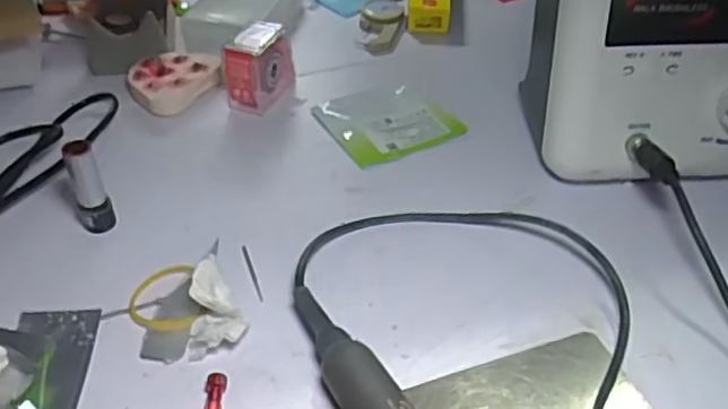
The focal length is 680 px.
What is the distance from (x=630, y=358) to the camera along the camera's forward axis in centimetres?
35.2

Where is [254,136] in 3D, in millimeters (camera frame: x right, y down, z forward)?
(-78, -49, 489)

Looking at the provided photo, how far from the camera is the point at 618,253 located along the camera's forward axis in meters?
0.398

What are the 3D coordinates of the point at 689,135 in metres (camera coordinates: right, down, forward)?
(0.200, -0.043, 0.420)

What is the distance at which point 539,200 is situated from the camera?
43.9cm

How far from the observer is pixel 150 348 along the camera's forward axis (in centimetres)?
34.9

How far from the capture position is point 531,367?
34.5 centimetres

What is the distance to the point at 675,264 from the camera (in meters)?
0.390

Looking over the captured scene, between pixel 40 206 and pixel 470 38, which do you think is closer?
pixel 40 206

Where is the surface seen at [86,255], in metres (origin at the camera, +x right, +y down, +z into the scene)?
(-0.163, 0.030, 0.400)

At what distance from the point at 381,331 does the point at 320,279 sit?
46 millimetres

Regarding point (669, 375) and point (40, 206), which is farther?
point (40, 206)

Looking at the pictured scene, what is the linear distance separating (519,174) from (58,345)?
0.297 meters

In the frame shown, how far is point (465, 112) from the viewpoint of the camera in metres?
0.506

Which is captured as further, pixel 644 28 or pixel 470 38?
pixel 470 38

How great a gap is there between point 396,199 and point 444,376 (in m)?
0.134

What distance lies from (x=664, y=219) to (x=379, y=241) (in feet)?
0.575

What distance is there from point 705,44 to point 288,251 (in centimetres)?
27.2

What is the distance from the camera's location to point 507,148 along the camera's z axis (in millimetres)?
475

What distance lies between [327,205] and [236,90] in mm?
123

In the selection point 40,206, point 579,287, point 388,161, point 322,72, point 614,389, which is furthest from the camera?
point 322,72

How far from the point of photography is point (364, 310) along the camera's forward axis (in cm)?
37.0

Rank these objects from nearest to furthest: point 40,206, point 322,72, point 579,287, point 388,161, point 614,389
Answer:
point 614,389 → point 579,287 → point 40,206 → point 388,161 → point 322,72
